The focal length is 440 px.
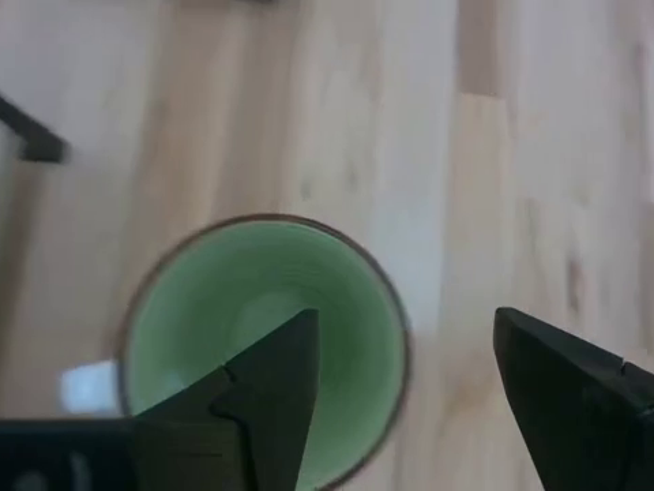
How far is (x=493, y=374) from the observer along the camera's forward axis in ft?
0.784

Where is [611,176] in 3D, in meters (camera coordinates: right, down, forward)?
(0.178, -0.043, 0.263)

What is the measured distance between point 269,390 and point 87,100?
24.7 cm

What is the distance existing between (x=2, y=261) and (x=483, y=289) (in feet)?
0.839

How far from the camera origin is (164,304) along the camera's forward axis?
14.4cm

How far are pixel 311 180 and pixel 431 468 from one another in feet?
0.556

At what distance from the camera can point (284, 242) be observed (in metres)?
0.148

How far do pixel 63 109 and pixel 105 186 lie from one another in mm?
50

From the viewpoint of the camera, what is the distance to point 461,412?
235 millimetres

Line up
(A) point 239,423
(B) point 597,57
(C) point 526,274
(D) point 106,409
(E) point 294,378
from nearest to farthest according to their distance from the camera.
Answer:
1. (A) point 239,423
2. (E) point 294,378
3. (D) point 106,409
4. (C) point 526,274
5. (B) point 597,57

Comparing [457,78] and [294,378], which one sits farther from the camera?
[457,78]

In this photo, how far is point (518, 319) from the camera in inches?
3.64

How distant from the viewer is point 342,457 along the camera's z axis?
5.24 inches

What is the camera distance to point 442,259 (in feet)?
0.818

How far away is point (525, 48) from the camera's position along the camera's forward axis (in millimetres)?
275

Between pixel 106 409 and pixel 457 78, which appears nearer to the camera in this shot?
pixel 106 409

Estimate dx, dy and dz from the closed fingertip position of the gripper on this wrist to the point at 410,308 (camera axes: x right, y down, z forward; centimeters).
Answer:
(2.7, 1.6, 13.6)

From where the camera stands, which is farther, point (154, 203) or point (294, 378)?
point (154, 203)

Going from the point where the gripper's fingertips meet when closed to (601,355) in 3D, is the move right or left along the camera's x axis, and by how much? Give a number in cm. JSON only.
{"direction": "right", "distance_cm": 2.8}

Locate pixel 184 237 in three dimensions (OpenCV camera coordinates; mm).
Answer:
(-76, -4, 246)

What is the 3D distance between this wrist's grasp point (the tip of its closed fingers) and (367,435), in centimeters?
4.8

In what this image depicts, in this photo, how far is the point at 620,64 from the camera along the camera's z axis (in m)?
0.276

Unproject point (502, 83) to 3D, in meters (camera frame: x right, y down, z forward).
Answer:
(0.110, -0.102, 0.270)

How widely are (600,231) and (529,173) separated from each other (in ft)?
0.183

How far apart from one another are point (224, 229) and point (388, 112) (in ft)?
0.518

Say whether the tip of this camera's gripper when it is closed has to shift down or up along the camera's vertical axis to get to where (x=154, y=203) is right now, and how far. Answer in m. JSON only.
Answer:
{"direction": "up", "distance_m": 0.042}

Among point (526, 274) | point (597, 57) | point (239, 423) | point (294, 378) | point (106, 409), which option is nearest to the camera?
point (239, 423)
